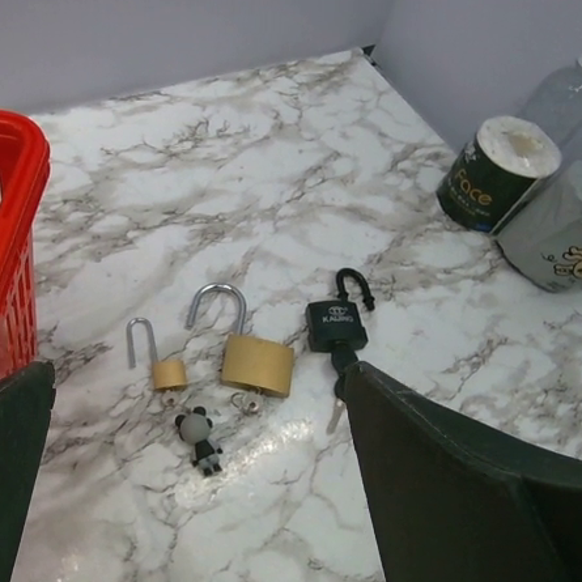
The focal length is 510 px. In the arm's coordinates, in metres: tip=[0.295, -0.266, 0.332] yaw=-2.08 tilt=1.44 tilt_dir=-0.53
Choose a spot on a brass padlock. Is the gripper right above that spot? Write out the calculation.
Brass padlock: pixel (256, 364)
Going straight down, the gripper lands at: (146, 540)
Error right in the picture ≈ 0.092 m
Error up in the picture ≈ 0.155 m
Picture right, in the arm's axes = (cos(yaw), sin(yaw)) = (cos(-2.08), sin(-2.08)) = (-0.487, -0.873)
Picture up, in the arm's axes = (-sin(yaw), cos(yaw)) = (0.873, -0.487)
Move = error right × picture right + error up × picture up = 0.092 × (-0.487, -0.873) + 0.155 × (0.873, -0.487) = (0.091, -0.156) m
Target = tip + move = (0.295, -0.266) + (0.091, -0.156) = (0.386, -0.422) m
Length of the move = √(0.091² + (-0.156)²) = 0.181 m
Lined up (within 0.02 m)? 0.181 ≥ 0.02, so no
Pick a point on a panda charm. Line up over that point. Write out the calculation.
Panda charm: pixel (192, 425)
Going straight down, the gripper lands at: (146, 540)
Error right in the picture ≈ 0.033 m
Error up in the picture ≈ 0.089 m
Picture right, in the arm's axes = (cos(yaw), sin(yaw)) = (cos(-2.08), sin(-2.08)) = (-0.487, -0.873)
Picture up, in the arm's axes = (-sin(yaw), cos(yaw)) = (0.873, -0.487)
Move = error right × picture right + error up × picture up = 0.033 × (-0.487, -0.873) + 0.089 × (0.873, -0.487) = (0.062, -0.072) m
Target = tip + move = (0.295, -0.266) + (0.062, -0.072) = (0.357, -0.338) m
Length of the move = √(0.062² + (-0.072)²) = 0.095 m
Lined up already (within 0.02 m)? 0.095 ≥ 0.02, so no
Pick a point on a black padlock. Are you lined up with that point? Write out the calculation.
Black padlock: pixel (335, 325)
Going straight down, the gripper lands at: (146, 540)
Error right in the picture ≈ 0.171 m
Error up in the picture ≈ 0.199 m
Picture right, in the arm's axes = (cos(yaw), sin(yaw)) = (cos(-2.08), sin(-2.08)) = (-0.487, -0.873)
Picture up, in the arm's axes = (-sin(yaw), cos(yaw)) = (0.873, -0.487)
Move = error right × picture right + error up × picture up = 0.171 × (-0.487, -0.873) + 0.199 × (0.873, -0.487) = (0.090, -0.246) m
Target = tip + move = (0.295, -0.266) + (0.090, -0.246) = (0.385, -0.512) m
Length of the move = √(0.090² + (-0.246)²) = 0.262 m
Lined up (within 0.02 m)? 0.262 ≥ 0.02, so no
